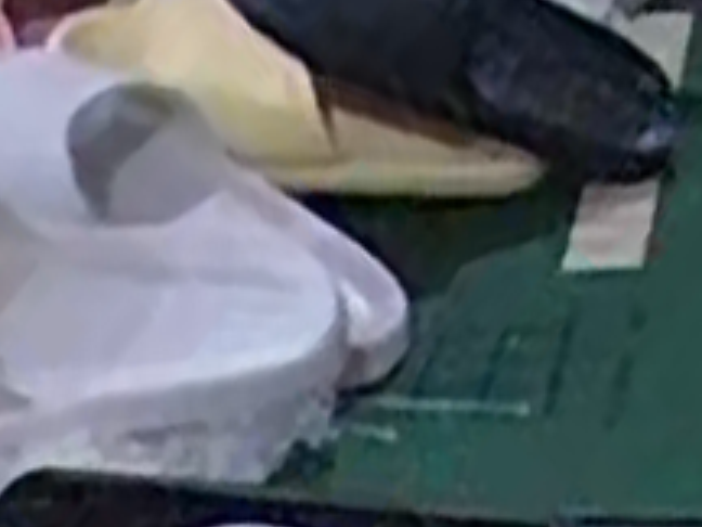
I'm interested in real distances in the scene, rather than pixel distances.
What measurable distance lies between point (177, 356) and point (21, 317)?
8.5 cm

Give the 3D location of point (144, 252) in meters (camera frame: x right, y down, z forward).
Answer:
(-0.092, -0.005, 0.958)

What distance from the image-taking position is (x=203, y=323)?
3.142ft

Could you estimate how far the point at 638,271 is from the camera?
3.569 ft

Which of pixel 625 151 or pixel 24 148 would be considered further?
pixel 625 151

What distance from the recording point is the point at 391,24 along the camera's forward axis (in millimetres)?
1208

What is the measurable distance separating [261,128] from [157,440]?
344 millimetres

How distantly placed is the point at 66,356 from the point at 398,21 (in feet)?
1.032

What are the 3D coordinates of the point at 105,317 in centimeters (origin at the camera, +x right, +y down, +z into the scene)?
(-11.2, 2.5, 98.4)

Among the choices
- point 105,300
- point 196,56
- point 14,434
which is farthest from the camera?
point 196,56

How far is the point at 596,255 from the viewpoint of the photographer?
1103 mm

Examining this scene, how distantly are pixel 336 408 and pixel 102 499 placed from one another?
304 mm

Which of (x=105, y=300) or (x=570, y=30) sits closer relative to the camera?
(x=105, y=300)

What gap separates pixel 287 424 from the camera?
0.892m

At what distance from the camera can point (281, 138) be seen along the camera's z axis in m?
1.164

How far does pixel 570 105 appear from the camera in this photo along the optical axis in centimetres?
118.9

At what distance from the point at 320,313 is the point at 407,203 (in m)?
0.246

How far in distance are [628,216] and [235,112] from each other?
22.3 centimetres

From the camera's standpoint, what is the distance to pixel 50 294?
99.5cm

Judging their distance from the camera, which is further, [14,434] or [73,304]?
[73,304]

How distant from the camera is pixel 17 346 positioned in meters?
1.011

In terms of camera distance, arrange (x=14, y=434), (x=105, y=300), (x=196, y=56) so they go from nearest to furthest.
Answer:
(x=14, y=434)
(x=105, y=300)
(x=196, y=56)

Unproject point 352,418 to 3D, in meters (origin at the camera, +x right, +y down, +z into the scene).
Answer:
(0.001, 0.066, 0.916)
